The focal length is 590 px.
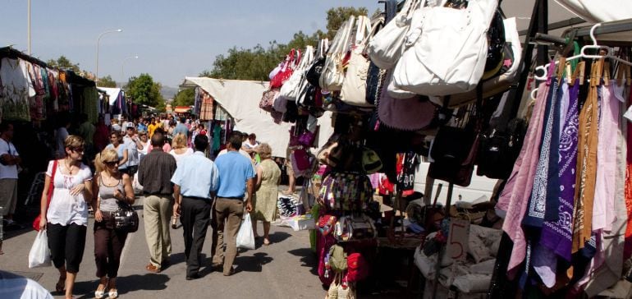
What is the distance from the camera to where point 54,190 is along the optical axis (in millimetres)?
6543

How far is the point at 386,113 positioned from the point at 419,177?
28.9 feet

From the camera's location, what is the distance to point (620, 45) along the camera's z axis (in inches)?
131

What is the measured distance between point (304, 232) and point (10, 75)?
6.23 m

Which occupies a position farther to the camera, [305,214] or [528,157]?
[305,214]

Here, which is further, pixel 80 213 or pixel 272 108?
pixel 272 108

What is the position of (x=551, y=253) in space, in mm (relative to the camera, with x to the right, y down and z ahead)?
(1257, 553, 3168)

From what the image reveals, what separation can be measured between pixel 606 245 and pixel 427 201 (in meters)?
3.08

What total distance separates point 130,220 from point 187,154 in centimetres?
212

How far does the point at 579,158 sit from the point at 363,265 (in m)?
3.87

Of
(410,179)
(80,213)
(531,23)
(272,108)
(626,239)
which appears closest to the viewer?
(626,239)

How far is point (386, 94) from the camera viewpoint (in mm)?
4809

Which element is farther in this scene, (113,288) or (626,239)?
(113,288)

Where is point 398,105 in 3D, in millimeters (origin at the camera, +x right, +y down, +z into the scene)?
(660, -351, 4762)

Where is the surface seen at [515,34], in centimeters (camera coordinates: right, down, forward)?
(135, -78, 404)

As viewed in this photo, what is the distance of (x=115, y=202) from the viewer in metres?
6.94

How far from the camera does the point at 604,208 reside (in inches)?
121

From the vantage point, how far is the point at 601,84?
3.20 metres

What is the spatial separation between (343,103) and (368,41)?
89 centimetres

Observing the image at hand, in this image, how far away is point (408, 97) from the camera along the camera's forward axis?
4.24 metres

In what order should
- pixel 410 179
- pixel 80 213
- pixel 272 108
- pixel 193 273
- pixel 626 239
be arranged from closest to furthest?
pixel 626 239 → pixel 80 213 → pixel 193 273 → pixel 272 108 → pixel 410 179

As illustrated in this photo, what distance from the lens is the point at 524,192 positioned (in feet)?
10.8

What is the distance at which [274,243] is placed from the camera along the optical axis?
35.9ft
